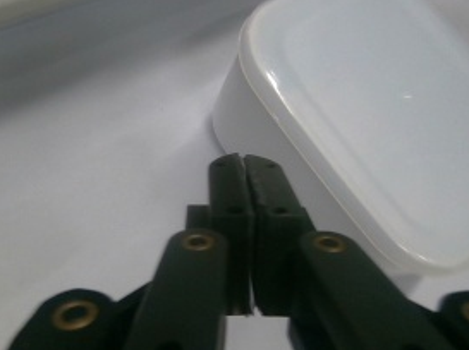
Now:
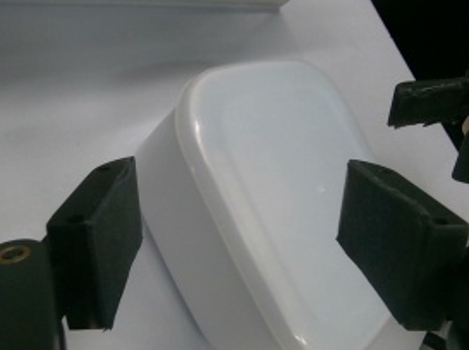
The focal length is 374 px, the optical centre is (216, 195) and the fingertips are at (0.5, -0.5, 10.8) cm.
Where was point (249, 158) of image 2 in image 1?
[323, 84]
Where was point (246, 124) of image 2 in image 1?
[313, 51]
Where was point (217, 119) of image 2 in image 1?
[281, 53]
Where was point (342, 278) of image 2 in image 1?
[450, 184]
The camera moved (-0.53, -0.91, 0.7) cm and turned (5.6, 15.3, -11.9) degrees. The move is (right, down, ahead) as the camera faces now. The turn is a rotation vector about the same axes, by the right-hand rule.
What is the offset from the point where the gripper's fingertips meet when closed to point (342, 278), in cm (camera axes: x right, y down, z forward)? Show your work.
Match in image 1: (450, 184)
Lens distortion: small
Without the rotation = (450, 184) rotated by (-5.6, -15.3, 11.9) degrees = (324, 253)
Shift in y = 253 - 278 = -25 px
Pixels from centre = 253 - 195 = 58 px
Depth = (focal length × move down - pixels from centre × move ahead) / shift = (374 × (-0.91) - 58 × 0.7) / (-25) = (-340.34 - 40.6) / (-25) = -380.94 / (-25) = 15.2 cm
Right of the camera = (x - centre x) × depth / focal length = (342 - 216) × 15.2 / 374 = 5.1 cm
Down from the camera = (y - centre y) × depth / focal length = (278 - 195) × 15.2 / 374 = 3.4 cm
From the fingertips = (right, down, depth) - fingertips = (5.1, 3.4, 15.2) - (0.5, -0.5, 10.8) = (4.6, 3.9, 4.4) cm
Is that point where the fingertips would close? no
